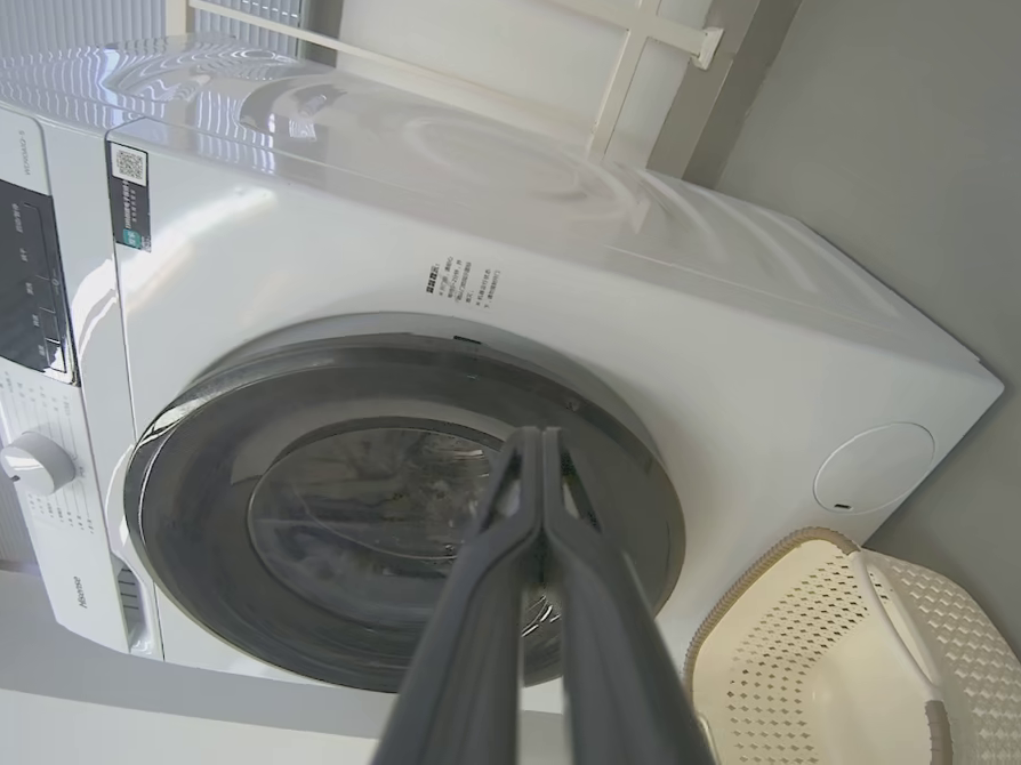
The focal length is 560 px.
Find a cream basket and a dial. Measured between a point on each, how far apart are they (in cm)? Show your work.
Cream basket: at (938, 674), depth ≈ 33.3 cm
Dial: at (35, 464), depth ≈ 43.4 cm
Difference in the image plane ≈ 65.7 cm
Depth difference = 43.4 - 33.3 = 10.1 cm
Total distance = √(difference in the image plane² + depth difference²) = √(65.7² + 10.1²) = 66.5 cm
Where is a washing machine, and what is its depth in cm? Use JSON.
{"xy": [593, 319], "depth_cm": 38.3}
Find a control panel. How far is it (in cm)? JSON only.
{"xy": [13, 270], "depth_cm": 35.4}
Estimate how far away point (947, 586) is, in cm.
40.8
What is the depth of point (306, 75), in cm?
54.6
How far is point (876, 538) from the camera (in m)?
0.527
